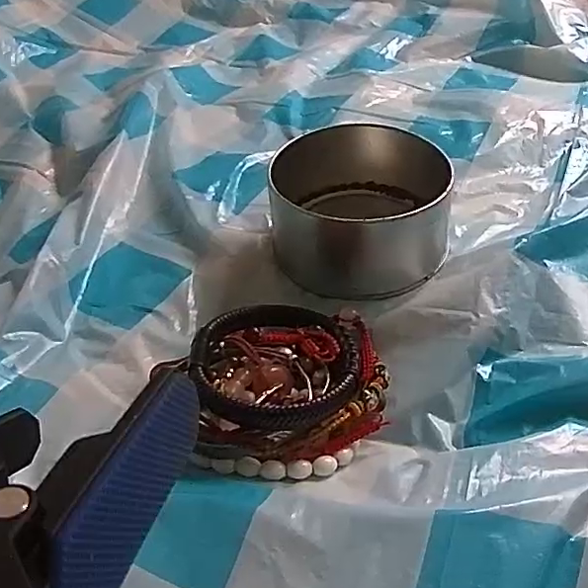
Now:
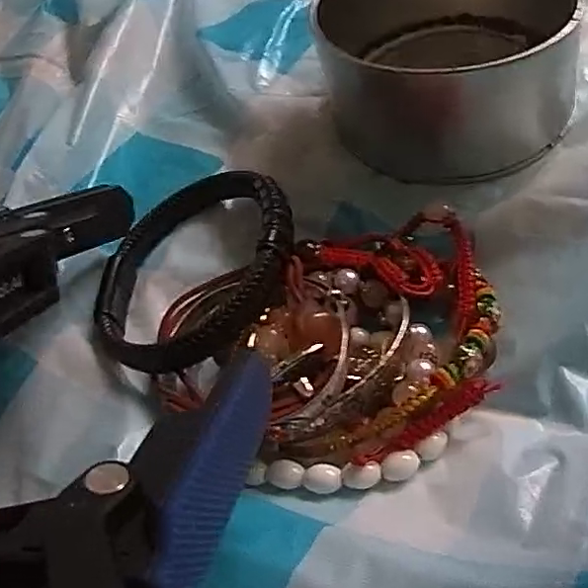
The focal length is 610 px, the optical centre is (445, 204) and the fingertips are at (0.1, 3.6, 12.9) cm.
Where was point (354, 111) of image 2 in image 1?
[289, 245]
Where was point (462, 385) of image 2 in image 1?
[365, 416]
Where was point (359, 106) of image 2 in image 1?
[293, 242]
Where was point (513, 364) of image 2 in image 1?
[395, 411]
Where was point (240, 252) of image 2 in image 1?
[206, 331]
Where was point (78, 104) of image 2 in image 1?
[80, 214]
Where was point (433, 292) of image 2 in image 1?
[344, 364]
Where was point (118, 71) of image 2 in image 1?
[107, 194]
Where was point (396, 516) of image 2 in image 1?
[321, 489]
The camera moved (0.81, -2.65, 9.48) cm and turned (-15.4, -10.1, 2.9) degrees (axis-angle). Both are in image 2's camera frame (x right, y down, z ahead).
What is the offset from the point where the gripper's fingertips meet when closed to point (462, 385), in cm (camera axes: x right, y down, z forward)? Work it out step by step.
Same point in image 1: (365, 416)
Lens distortion: small
Without the rotation = (365, 416) rotated by (15.4, 10.1, -2.9) degrees = (481, 244)
Parallax in y = 244 − 385 = -141 px
Pixels from centre = 244 − 204 = 40 px
Depth = (focal length × move down − pixels from centre × move ahead) / parallax = (610 × (-2.65) − 40 × 9.48) / (-141) = (-1616.5 − 379.2) / (-141) = -1995.7 / (-141) = 14.2 cm
Right of the camera ≈ 0.4 cm
Down from the camera ≈ 4.4 cm
Offset = (right, down, depth) − fingertips = (0.4, 4.4, 14.2) − (0.1, 3.6, 12.9) = (0.3, 0.8, 1.3) cm
Between the fingers? maybe
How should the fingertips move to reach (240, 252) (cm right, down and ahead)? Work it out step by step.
Same point in image 1: (206, 331)
Lens distortion: too large to triangulate
Depth ≈ 20.0 cm
Right of the camera ≈ -7.0 cm
Down from the camera ≈ 1.6 cm
Offset = (right, down, depth) − fingertips = (-7.0, 1.6, 20.0) − (0.1, 3.6, 12.9) = (-7.1, -2.0, 7.1) cm
Between the fingers? no
